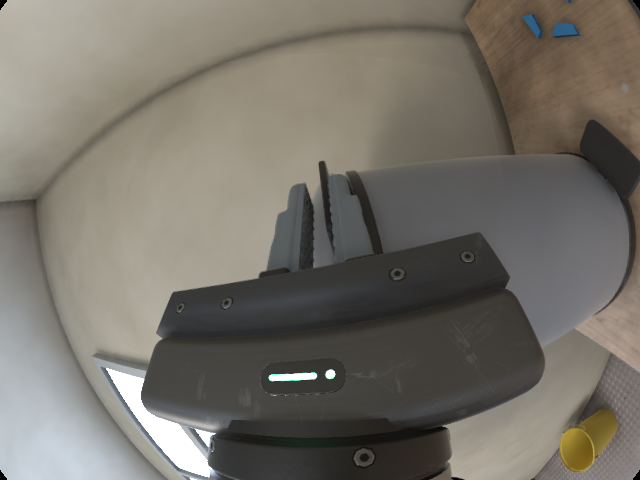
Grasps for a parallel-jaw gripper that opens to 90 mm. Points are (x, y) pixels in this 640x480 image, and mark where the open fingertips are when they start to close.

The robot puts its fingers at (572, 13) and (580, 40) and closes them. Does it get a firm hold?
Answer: No

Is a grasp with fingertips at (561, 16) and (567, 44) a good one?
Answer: Yes

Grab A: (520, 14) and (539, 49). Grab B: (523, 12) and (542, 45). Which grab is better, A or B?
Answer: B

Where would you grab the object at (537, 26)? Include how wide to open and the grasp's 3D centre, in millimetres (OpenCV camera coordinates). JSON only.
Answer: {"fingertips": [[522, 9], [546, 44]], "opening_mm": 77, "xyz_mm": [322, -321, 138]}

